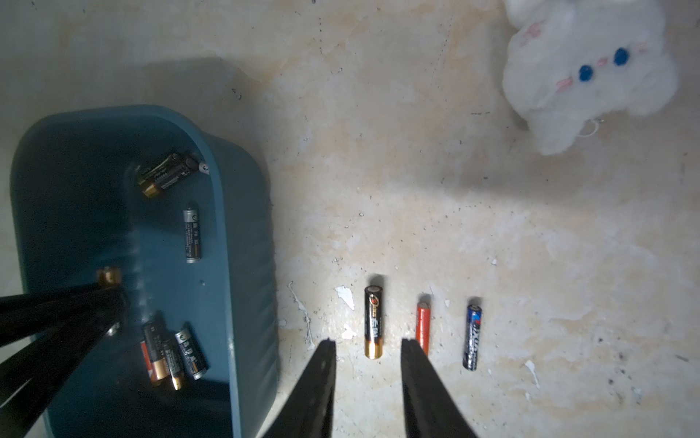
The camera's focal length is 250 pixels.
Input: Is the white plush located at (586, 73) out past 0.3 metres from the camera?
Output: no
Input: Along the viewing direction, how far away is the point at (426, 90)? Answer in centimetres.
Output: 17.2 centimetres
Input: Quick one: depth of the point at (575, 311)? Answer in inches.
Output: 6.6 inches
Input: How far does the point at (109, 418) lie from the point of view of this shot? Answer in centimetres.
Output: 20.6 centimetres
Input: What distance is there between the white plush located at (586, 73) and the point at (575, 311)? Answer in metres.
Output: 0.139 metres
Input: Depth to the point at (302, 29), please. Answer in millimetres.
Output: 184 millimetres
